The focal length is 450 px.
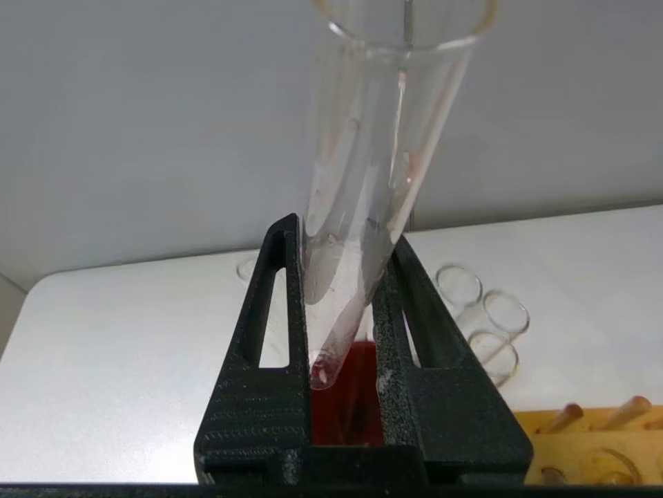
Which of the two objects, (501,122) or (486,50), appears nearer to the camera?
(486,50)

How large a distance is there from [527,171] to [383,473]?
0.34 m

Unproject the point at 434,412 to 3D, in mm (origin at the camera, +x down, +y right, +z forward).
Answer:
(26, 17, 74)

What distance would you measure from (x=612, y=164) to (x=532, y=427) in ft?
0.68

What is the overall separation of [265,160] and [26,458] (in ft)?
0.99

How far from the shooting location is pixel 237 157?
327 millimetres

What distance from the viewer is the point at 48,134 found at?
0.30m

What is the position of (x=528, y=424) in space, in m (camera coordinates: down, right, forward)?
(0.106, 0.119, 0.281)

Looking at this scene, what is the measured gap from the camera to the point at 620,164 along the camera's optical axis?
0.35 meters

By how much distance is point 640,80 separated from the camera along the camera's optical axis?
0.29 meters

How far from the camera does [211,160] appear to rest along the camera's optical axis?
326 mm

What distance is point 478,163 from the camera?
34.5cm

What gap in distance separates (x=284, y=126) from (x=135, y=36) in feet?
0.35

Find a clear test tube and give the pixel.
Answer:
(371, 187)

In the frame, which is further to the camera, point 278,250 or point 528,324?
point 528,324

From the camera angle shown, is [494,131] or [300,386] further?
[494,131]

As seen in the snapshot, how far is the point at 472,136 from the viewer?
0.32m

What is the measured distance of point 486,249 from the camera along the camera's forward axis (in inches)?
14.77
